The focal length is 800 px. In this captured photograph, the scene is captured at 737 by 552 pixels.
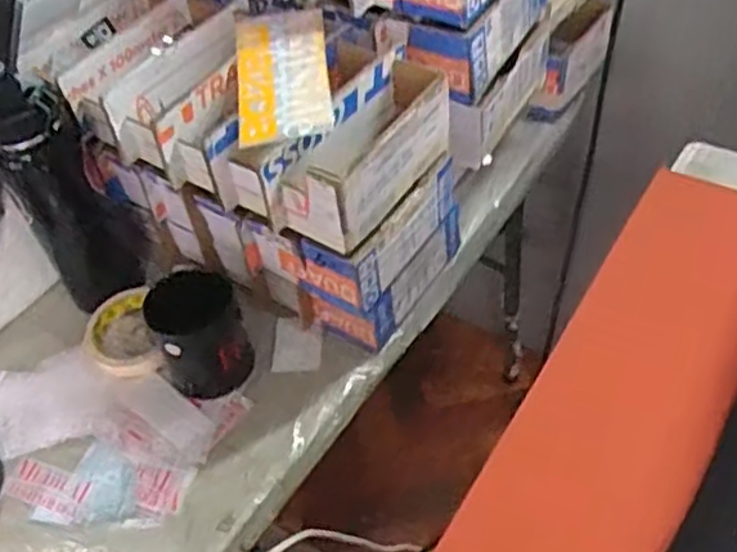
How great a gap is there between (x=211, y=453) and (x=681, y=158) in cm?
50.4

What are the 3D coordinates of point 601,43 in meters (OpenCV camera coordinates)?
(0.281, -0.281, 0.962)

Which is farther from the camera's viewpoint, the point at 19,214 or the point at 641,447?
the point at 19,214

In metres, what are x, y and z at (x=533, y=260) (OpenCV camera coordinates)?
(0.272, -0.025, 1.317)

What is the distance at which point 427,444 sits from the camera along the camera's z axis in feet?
5.303

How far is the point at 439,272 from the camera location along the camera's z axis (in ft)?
2.665

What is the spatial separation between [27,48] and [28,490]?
1.326 ft

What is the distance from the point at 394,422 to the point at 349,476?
14.0cm

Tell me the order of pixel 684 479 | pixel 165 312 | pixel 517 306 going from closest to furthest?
pixel 684 479
pixel 165 312
pixel 517 306

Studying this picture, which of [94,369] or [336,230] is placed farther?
[94,369]

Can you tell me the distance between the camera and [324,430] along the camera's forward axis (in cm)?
73.7

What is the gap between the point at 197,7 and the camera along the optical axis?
2.590 feet

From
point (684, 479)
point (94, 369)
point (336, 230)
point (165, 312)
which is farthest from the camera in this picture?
point (94, 369)

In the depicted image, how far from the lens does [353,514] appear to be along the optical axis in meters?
1.521

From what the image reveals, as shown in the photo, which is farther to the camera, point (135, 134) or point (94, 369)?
point (94, 369)

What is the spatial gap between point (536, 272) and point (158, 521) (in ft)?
2.657

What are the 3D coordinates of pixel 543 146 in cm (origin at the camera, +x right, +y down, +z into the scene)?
(20.3, -15.1, 92.4)

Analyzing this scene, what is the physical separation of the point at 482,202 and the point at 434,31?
0.788ft

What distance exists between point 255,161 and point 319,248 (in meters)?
0.102

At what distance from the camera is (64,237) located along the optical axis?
2.635 ft

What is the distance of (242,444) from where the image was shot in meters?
0.726

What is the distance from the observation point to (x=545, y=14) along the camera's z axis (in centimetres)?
84.9

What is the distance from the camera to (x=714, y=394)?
0.523m
